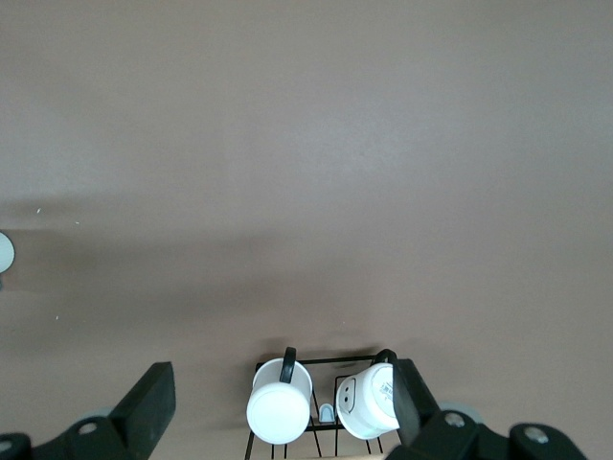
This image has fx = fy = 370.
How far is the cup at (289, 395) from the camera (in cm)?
51.4
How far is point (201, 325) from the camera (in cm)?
63.7
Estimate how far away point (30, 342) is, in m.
0.64
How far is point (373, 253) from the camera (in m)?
0.62
